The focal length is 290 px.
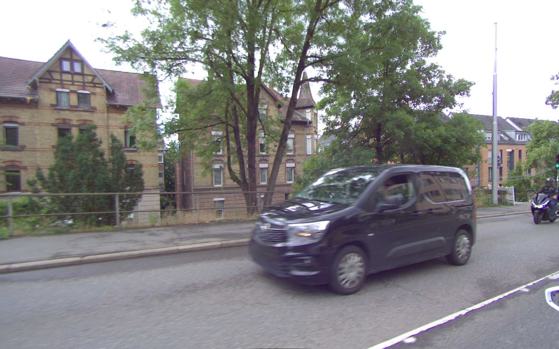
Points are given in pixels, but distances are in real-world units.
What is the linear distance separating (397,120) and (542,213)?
21.8 feet

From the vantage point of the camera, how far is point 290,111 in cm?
1230

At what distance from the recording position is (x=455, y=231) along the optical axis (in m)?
5.18

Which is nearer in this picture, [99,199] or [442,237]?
[442,237]

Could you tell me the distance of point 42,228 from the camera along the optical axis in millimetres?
6800

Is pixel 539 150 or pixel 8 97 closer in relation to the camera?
pixel 8 97

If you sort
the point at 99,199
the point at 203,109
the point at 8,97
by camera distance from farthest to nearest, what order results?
1. the point at 8,97
2. the point at 203,109
3. the point at 99,199

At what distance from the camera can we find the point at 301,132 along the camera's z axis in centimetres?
3328

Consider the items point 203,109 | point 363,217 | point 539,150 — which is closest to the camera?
point 363,217

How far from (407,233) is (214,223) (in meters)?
5.26

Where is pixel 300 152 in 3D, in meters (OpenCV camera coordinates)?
(2.25, -2.71, 33.35)

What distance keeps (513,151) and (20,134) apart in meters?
67.0

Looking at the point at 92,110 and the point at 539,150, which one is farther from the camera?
the point at 539,150

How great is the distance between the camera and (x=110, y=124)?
24.8 m

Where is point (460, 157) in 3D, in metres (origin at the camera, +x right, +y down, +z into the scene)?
(10.70, -1.10, 17.14)

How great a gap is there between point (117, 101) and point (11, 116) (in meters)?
7.33

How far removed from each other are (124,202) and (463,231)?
882 cm

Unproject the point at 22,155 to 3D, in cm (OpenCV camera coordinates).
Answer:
(-2009, -160, 2226)

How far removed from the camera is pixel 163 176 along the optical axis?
169 ft

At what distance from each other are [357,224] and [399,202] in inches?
37.3

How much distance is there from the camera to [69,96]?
23350 millimetres

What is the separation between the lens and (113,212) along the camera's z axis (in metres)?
8.40

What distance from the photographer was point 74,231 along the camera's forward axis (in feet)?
21.7
